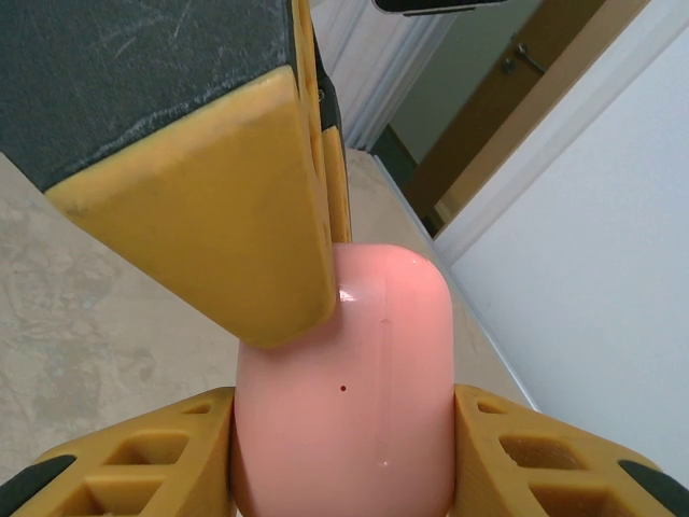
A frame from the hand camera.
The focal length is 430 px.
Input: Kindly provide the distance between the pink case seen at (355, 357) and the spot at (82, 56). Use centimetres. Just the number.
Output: 6.1
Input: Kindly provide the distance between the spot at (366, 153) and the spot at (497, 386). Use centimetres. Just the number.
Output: 48.9
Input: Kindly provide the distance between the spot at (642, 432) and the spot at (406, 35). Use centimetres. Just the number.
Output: 70.0
